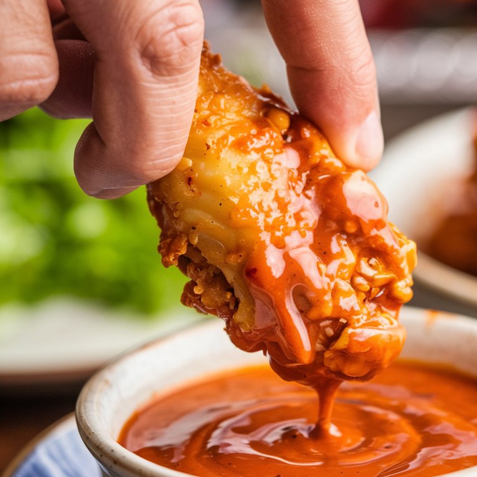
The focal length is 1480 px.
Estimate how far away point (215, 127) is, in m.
0.282
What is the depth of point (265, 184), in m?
0.283
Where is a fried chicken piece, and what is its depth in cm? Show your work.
Position in the image: (283, 236)
Endpoints: (202, 55), (372, 374)
Size in the image = sqrt((372 - 202)**2 + (374 - 55)**2) = 361 px
Real size ~ 7.0 cm
Distance from the camera = focal length * real size / size in the image = 1480 * 7.0 / 361 = 28.7 cm
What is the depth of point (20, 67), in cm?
24.8
